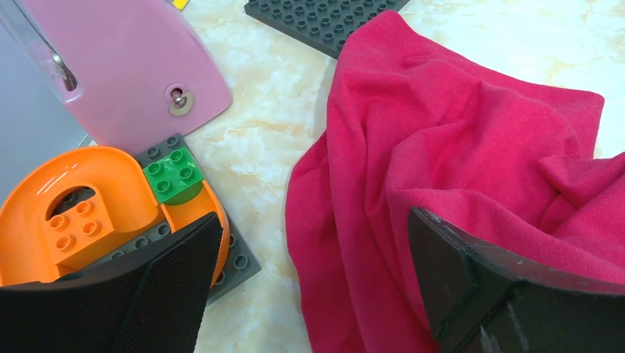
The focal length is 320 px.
**distance camera pixel (141,132)**
23.1 cm

**what is distance of pixel (49,234) to the camera**
19.2 cm

**Along the viewing direction, how far away is pixel (353,155)?**
20.8 cm

**Depth estimate for pixel (20,45), please.**
17.7 cm

**Has pixel (511,112) got more than 14 cm of space between it and the camera? Reply YES or NO.**
YES

**From this vantage point, how far off is pixel (512,120)?**
20.4 cm

**What's the camera's distance to pixel (404,104)?**
22.9 cm

